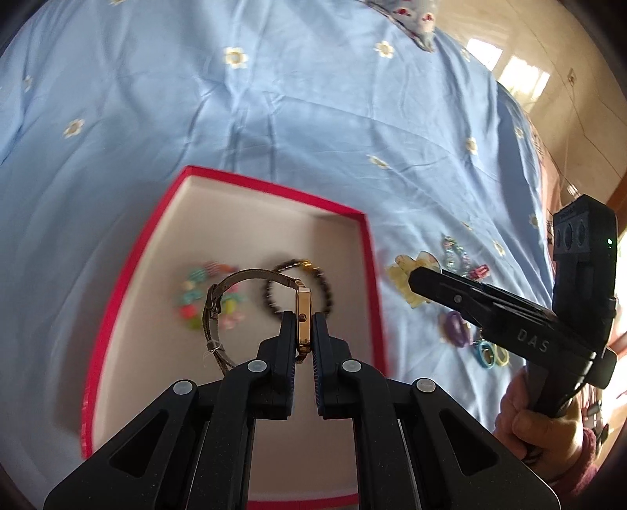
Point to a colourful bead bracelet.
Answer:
(192, 297)

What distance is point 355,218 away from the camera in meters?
0.279

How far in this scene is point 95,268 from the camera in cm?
15.0

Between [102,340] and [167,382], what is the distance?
0.181 feet

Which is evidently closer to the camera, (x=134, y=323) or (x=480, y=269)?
(x=134, y=323)

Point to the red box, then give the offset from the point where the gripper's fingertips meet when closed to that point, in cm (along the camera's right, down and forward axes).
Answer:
(136, 255), offset (-13.1, -3.7, 2.9)

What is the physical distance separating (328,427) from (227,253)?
0.568 feet

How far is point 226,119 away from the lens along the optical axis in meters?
0.346

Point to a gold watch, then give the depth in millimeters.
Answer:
[303, 316], 111 millimeters

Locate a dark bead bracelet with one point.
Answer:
[325, 286]

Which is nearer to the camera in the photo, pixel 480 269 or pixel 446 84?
pixel 480 269

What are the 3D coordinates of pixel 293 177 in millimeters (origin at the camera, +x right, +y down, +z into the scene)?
(-13, -108, 312)

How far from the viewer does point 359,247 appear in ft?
0.858

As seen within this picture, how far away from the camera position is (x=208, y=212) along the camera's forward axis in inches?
9.16

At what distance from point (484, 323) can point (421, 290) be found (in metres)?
0.054

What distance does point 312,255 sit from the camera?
0.245 m

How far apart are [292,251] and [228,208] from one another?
82 mm

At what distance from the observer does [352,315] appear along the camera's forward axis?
0.218m

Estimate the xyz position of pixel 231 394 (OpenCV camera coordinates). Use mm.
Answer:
(-22, 42, 64)

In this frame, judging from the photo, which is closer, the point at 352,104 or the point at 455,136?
the point at 352,104

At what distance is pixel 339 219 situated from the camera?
0.281 m
